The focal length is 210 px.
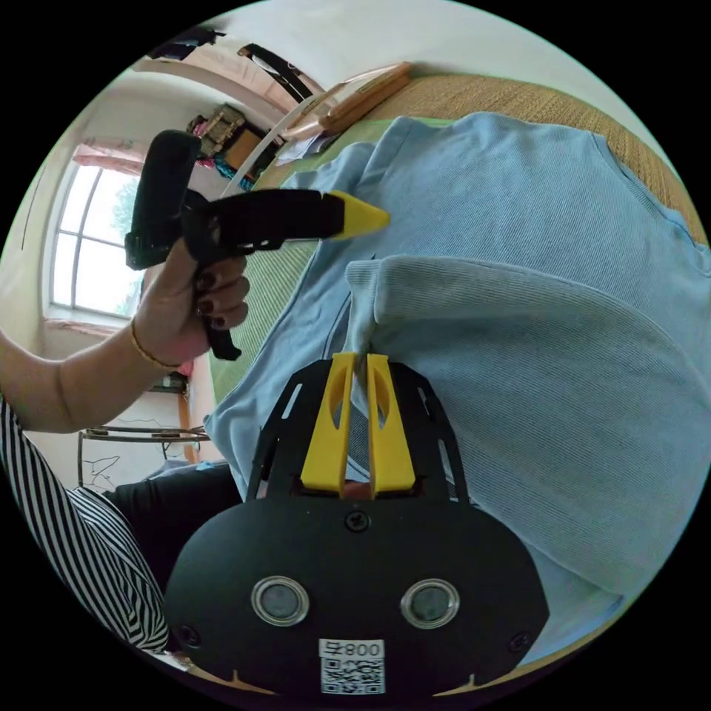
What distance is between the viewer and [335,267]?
207 mm

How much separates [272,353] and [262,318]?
6.9cm

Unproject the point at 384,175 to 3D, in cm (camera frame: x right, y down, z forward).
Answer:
(2.8, -20.9, 17.7)

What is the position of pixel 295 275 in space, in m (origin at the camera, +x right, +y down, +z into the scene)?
(-0.085, -0.114, 0.253)

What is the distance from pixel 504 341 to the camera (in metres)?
0.111

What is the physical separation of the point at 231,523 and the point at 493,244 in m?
0.203

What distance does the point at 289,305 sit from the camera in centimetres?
24.3

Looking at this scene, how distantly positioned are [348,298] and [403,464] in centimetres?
16.3

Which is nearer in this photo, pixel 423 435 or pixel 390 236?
pixel 423 435

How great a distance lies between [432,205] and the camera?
150 mm

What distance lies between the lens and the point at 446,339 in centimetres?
13.3

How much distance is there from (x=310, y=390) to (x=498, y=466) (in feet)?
0.400

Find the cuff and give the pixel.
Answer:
[369, 285]

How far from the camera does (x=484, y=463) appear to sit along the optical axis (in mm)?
109

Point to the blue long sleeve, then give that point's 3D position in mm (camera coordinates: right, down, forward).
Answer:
(518, 223), at (120, -105, 108)

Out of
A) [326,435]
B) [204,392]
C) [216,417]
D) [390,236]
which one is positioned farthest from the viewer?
[204,392]

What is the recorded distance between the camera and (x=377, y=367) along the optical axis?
106 millimetres

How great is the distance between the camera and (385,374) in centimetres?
10.1
